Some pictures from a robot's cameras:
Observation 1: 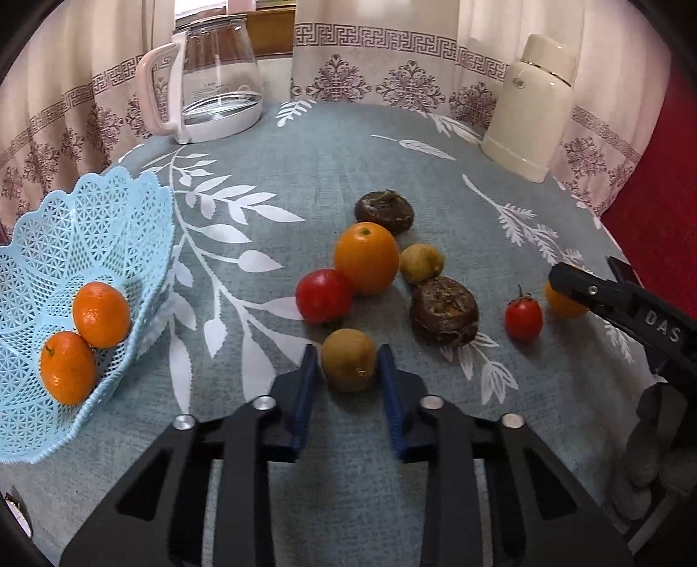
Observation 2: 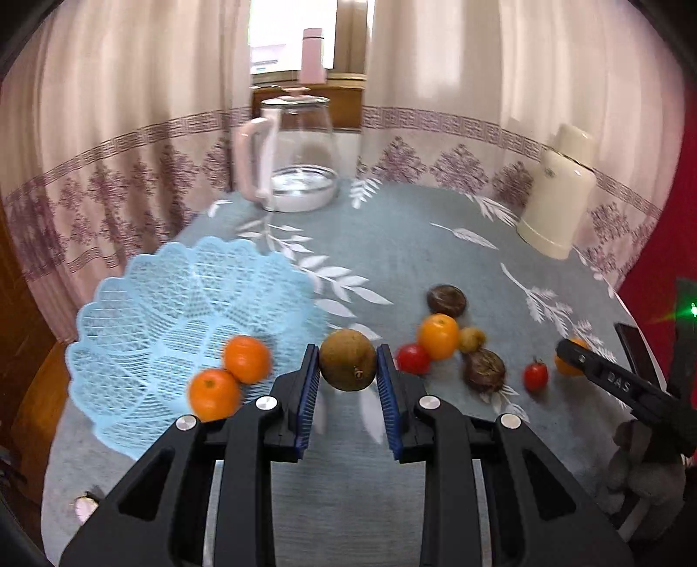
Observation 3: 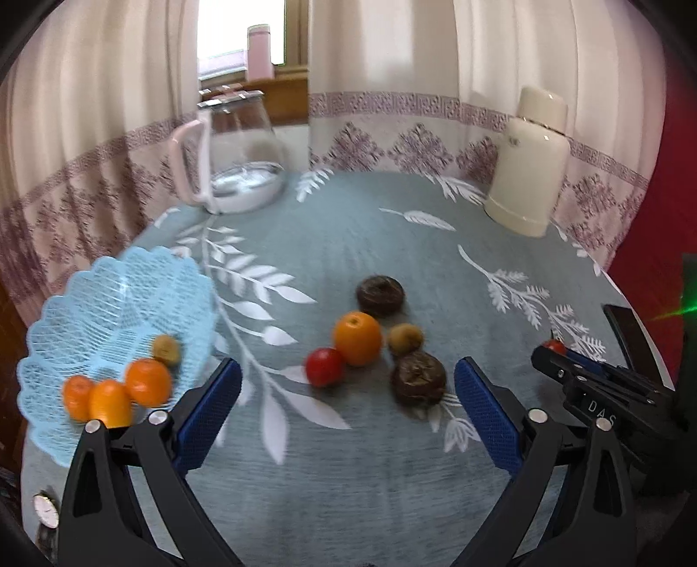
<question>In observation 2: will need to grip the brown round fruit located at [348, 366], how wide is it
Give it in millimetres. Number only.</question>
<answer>25</answer>
